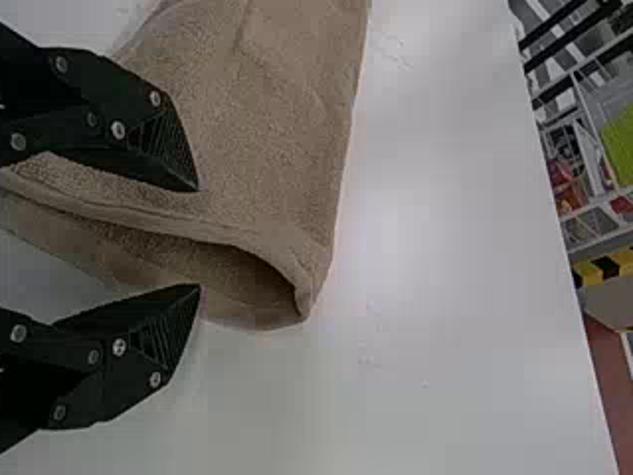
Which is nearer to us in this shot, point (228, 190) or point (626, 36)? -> point (228, 190)
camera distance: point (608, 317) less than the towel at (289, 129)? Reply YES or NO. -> NO
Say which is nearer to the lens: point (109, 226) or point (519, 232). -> point (109, 226)
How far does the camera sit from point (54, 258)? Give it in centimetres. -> ~20.6 centimetres
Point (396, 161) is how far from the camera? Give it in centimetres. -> ~38.6 centimetres
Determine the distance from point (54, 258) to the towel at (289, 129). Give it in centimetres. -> ~16.4 centimetres
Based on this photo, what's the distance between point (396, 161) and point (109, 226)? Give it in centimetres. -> ~25.0 centimetres
